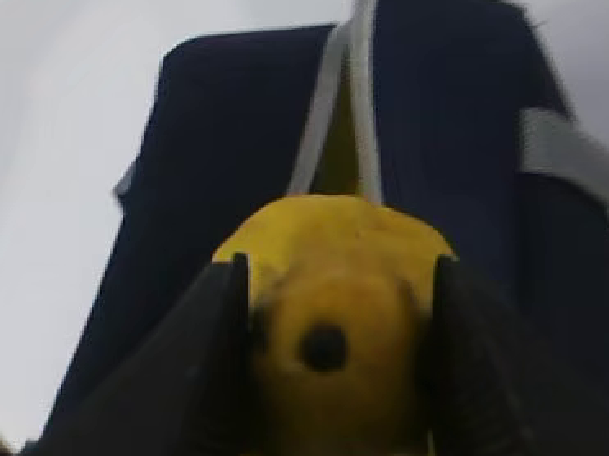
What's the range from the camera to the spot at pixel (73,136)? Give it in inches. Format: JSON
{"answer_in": 24.0}
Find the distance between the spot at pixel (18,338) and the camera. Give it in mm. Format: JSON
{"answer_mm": 597}
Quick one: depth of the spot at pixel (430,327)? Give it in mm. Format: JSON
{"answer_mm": 111}
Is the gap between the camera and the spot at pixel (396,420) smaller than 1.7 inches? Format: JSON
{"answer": false}
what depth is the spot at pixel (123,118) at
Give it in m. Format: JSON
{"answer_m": 0.587}
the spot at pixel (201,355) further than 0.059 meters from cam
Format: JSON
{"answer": true}
